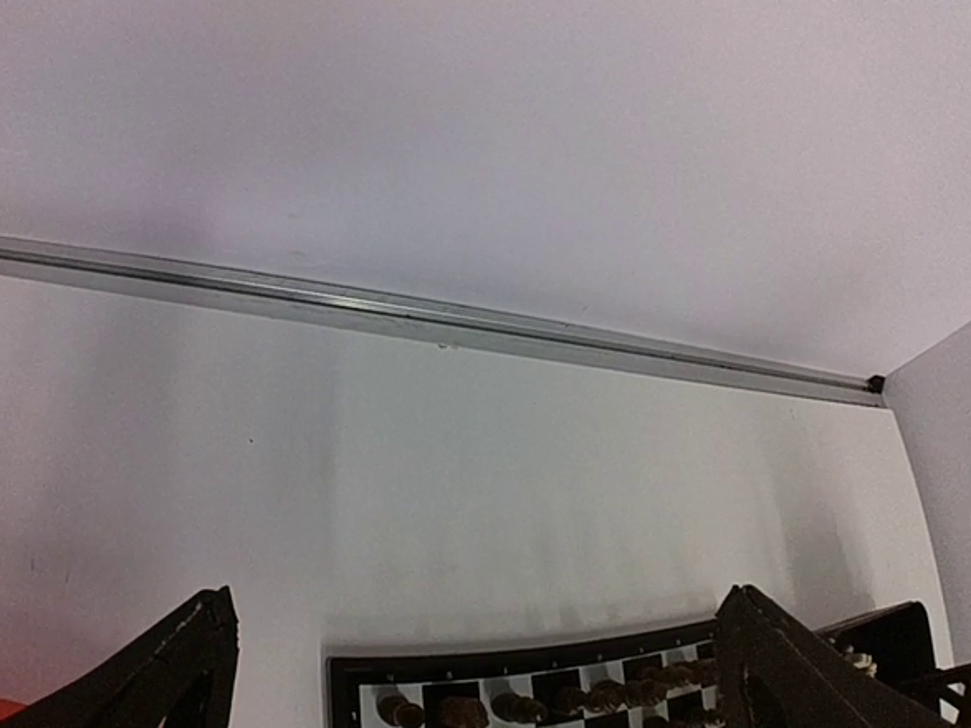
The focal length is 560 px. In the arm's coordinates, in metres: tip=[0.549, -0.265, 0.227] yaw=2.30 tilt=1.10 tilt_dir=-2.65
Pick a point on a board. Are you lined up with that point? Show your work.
Board: at (535, 672)
Going straight down, the gripper lands at: (304, 655)
Offset right in the image ≈ 0.124 m
Offset up in the image ≈ -0.004 m
Image right, in the arm's axes = (cos(yaw), sin(yaw)) = (cos(2.30), sin(2.30)) = (-0.666, 0.746)
Image up, in the arm's axes = (-sin(yaw), cos(yaw)) = (-0.746, -0.666)
Move = offset right × image right + offset up × image up = 0.124 × (-0.666, 0.746) + (-0.004) × (-0.746, -0.666) = (-0.080, 0.095) m
Goal = tip + move = (0.549, -0.265) + (-0.080, 0.095) = (0.469, -0.170) m
Distance to move = √((-0.080)² + 0.095²) = 0.124 m
Lined up (within 0.02 m)? 0.124 ≥ 0.02, so no
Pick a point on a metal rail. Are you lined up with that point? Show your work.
Metal rail: at (93, 268)
Going straight down, the gripper lands at: (304, 655)
Offset right in the image ≈ -0.183 m
Offset up in the image ≈ 0.213 m
Image right, in the arm's axes = (cos(yaw), sin(yaw)) = (cos(2.30), sin(2.30)) = (-0.666, 0.746)
Image up, in the arm's axes = (-sin(yaw), cos(yaw)) = (-0.746, -0.666)
Move = offset right × image right + offset up × image up = -0.183 × (-0.666, 0.746) + 0.213 × (-0.746, -0.666) = (-0.037, -0.278) m
Goal = tip + move = (0.549, -0.265) + (-0.037, -0.278) = (0.512, -0.543) m
Distance to move = √((-0.037)² + (-0.278)²) = 0.280 m
Lined up (within 0.02 m)? 0.280 ≥ 0.02, so no
